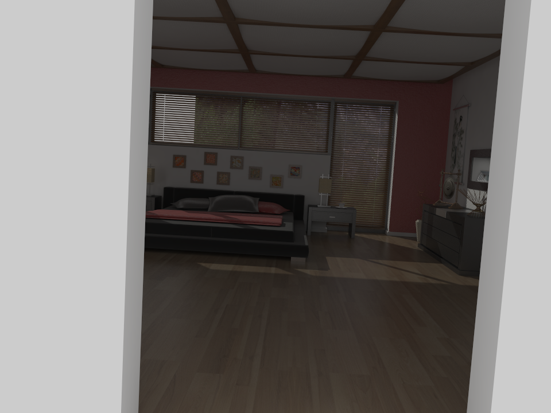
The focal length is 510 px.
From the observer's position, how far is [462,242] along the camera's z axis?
5.29 meters

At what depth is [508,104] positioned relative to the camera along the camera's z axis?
1639mm

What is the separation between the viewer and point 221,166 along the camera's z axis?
25.9 ft

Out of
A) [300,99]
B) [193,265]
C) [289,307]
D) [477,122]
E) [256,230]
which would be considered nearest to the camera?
[289,307]

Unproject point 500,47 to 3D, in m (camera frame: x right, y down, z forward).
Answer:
(2.30, -1.63, 5.17)

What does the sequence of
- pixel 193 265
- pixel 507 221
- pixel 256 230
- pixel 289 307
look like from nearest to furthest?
pixel 507 221 → pixel 289 307 → pixel 193 265 → pixel 256 230

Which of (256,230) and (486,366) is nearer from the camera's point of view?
(486,366)

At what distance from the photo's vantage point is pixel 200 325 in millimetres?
3291

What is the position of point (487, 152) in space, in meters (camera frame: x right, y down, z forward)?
(2.58, -0.66, 6.18)

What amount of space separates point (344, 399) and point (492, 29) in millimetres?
3600

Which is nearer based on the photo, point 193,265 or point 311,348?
point 311,348

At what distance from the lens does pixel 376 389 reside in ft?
8.21

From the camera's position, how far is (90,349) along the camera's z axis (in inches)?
65.5

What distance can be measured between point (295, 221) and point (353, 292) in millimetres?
3343

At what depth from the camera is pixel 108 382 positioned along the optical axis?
167cm

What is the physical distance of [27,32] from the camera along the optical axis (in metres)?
1.58

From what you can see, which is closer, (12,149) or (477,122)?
(12,149)

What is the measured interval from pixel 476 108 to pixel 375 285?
3.35m

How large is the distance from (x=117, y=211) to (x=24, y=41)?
0.60 meters

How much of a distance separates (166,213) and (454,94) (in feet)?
15.2

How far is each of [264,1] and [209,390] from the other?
299 cm

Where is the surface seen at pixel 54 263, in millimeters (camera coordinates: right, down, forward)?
(-708, 183, 1643)

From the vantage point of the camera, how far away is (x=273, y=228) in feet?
18.9
